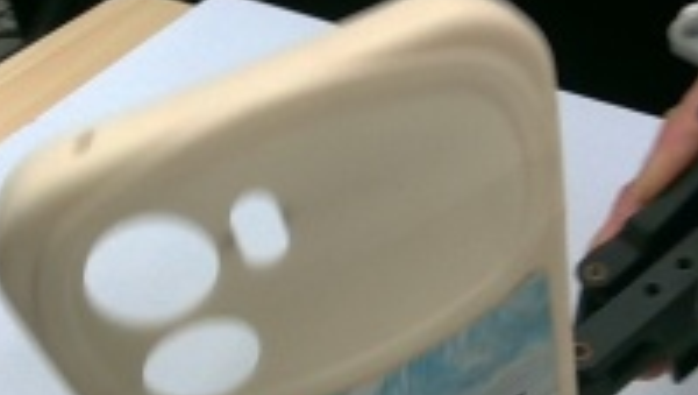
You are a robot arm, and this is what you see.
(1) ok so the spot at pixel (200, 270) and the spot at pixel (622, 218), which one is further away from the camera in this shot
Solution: Between the spot at pixel (200, 270) and the spot at pixel (622, 218), the greater distance from the camera belongs to the spot at pixel (200, 270).
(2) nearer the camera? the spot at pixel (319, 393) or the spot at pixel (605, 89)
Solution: Between the spot at pixel (319, 393) and the spot at pixel (605, 89), the one more in the foreground is the spot at pixel (319, 393).
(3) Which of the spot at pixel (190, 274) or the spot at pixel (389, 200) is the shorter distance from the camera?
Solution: Looking at the spot at pixel (190, 274) and the spot at pixel (389, 200), the camera sits closer to the spot at pixel (389, 200).
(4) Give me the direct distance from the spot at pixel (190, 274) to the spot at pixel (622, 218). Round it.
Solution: A straight line from the spot at pixel (190, 274) to the spot at pixel (622, 218) would be 21cm long.
